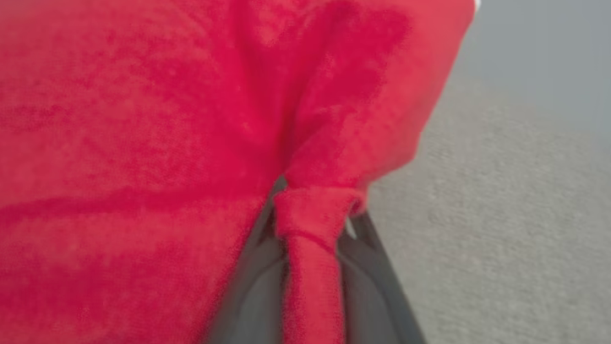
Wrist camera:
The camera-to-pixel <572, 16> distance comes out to 0.444 meters.
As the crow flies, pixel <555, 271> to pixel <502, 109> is 0.102 meters.
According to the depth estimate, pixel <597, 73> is 0.492 meters from the camera.
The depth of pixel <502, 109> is 0.242 meters.
